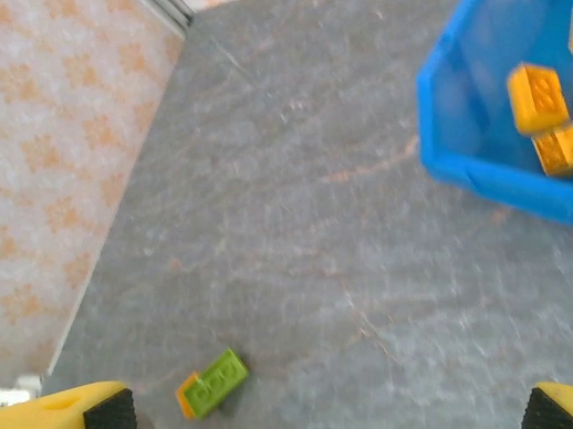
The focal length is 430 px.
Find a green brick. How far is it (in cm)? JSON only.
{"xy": [228, 370], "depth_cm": 41.5}
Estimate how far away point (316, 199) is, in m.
0.45
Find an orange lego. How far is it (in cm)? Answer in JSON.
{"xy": [538, 102], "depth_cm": 32.9}
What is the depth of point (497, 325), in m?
0.32
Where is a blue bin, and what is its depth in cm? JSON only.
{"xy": [508, 21], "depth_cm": 33.3}
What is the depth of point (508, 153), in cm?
35.7
